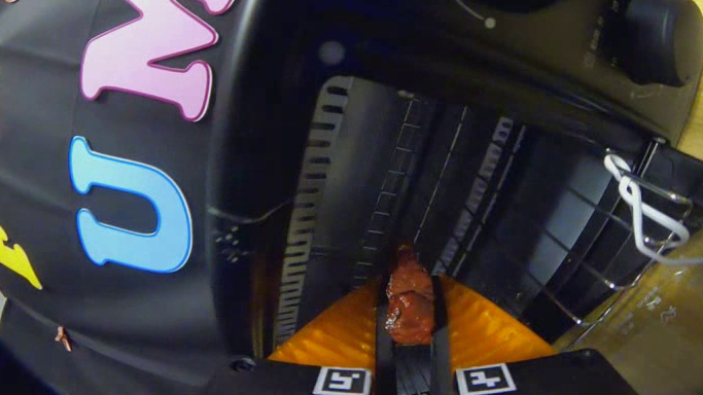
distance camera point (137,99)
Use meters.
Roughly 0.516 meters.

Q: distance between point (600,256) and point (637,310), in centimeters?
Just about 5.2 centimeters.

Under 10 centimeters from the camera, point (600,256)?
No

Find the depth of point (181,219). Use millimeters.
It's about 637 millimeters away.

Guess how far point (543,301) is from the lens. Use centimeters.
The camera is 18.1 centimeters from point (543,301).

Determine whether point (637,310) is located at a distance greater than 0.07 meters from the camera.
Yes

